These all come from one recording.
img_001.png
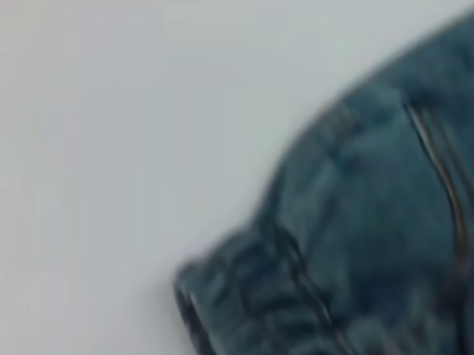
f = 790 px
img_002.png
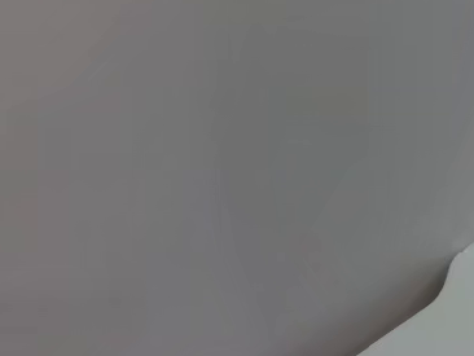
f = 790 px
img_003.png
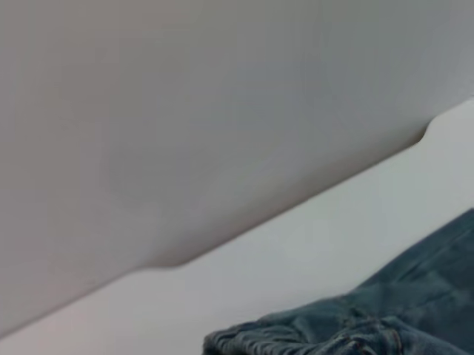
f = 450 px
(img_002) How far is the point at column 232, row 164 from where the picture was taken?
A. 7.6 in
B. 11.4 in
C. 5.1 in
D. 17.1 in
D. 17.1 in
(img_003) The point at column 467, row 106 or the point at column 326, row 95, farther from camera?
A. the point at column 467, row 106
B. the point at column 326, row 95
A. the point at column 467, row 106
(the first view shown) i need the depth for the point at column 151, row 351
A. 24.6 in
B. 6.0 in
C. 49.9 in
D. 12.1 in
D. 12.1 in
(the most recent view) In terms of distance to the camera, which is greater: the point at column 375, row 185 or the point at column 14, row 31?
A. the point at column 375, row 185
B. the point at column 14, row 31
A. the point at column 375, row 185
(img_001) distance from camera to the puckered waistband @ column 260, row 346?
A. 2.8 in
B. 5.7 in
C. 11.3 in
C. 11.3 in
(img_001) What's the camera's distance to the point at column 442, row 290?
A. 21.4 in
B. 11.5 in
B. 11.5 in
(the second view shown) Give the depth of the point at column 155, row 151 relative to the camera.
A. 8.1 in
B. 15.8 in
B. 15.8 in
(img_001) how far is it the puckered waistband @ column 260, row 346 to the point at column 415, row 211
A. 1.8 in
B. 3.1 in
B. 3.1 in
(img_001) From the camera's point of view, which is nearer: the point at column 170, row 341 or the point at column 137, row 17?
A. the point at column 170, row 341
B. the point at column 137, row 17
A. the point at column 170, row 341
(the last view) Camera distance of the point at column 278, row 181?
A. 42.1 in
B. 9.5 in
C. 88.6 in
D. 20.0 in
D. 20.0 in
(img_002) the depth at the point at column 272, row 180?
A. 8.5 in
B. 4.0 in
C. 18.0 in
C. 18.0 in
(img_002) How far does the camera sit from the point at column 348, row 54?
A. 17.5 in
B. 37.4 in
A. 17.5 in
